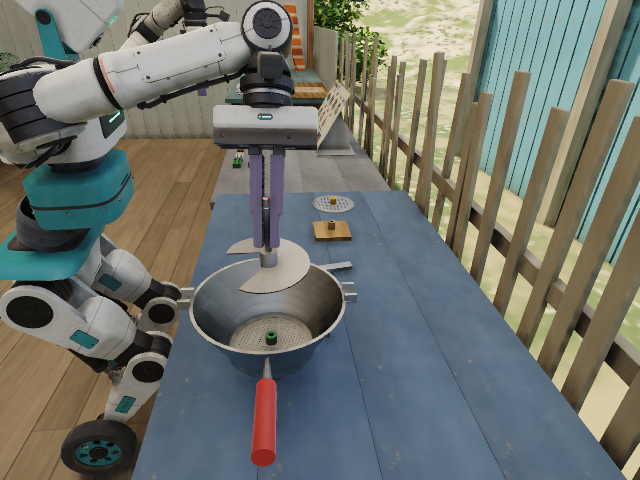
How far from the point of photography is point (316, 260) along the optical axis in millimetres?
906

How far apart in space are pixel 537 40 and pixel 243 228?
3128 mm

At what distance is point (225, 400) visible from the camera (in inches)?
22.52

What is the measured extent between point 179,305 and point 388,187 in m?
1.070

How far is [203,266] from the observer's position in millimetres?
874

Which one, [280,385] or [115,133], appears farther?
[115,133]

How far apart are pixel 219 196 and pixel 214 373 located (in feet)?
2.307

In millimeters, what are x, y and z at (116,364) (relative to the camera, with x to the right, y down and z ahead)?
(-761, 466, 1482)

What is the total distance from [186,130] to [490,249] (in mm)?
3620

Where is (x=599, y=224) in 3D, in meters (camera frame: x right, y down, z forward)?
(0.396, -0.022, 0.562)

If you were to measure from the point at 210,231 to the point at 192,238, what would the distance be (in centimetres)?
168.1

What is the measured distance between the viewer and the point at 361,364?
637 mm

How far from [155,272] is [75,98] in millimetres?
1941

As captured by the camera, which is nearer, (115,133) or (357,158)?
(115,133)

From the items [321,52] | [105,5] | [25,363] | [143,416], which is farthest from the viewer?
[321,52]

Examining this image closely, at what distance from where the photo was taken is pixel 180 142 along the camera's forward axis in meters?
4.534

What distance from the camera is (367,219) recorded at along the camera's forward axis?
109.6cm

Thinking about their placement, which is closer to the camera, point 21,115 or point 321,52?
point 21,115

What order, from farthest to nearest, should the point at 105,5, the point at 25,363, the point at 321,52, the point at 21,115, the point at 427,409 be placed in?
the point at 321,52 > the point at 25,363 > the point at 105,5 > the point at 427,409 > the point at 21,115

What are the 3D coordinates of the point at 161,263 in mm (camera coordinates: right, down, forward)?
(-934, 138, 2334)

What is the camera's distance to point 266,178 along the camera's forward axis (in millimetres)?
1523

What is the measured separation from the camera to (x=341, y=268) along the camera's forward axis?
2.843ft

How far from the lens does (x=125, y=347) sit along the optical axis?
1.100m
